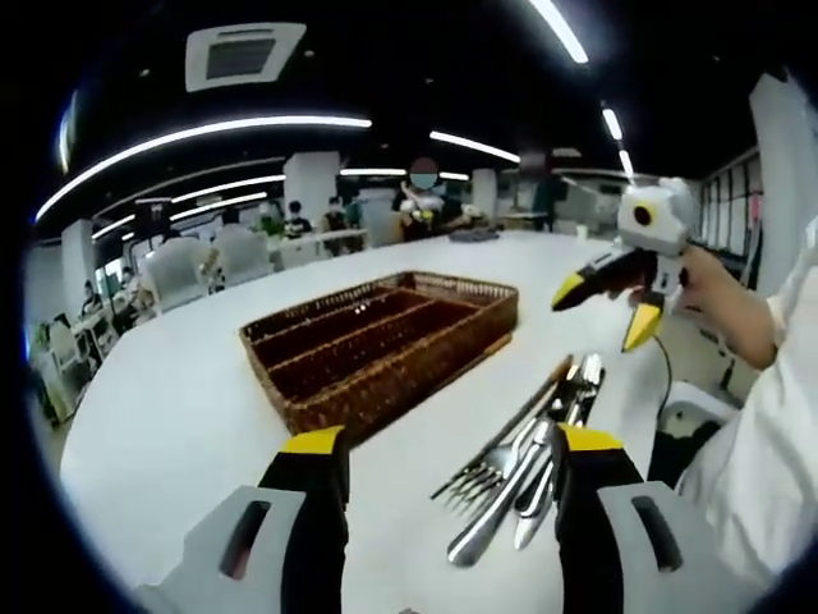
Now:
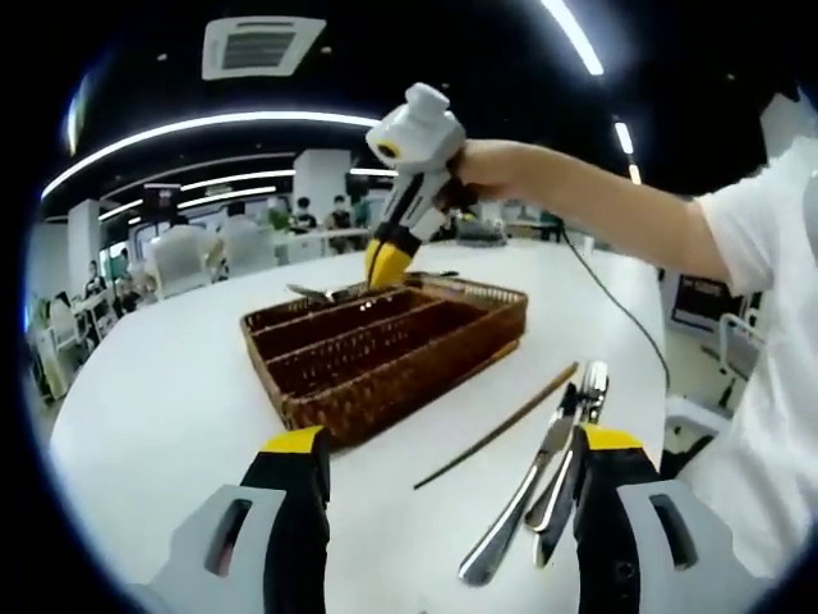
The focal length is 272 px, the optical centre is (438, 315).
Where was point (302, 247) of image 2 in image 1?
[296, 252]
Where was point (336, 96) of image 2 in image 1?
[322, 99]
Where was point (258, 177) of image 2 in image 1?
[249, 184]
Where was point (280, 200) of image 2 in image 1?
[272, 205]
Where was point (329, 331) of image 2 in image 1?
[326, 336]
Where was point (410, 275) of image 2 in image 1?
[403, 275]
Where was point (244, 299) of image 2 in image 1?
[242, 309]
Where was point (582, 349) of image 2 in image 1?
[576, 341]
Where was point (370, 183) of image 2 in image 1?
[360, 183]
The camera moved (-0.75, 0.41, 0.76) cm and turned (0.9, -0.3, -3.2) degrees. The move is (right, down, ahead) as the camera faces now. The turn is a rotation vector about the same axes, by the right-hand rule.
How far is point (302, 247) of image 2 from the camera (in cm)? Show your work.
Same point in image 1: (296, 252)
Lens distortion: too large to triangulate
Estimated depth ≈ 237.6 cm
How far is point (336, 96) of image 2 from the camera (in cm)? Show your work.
Same point in image 1: (322, 99)
Lens distortion: too large to triangulate
Estimated depth ≈ 231.1 cm
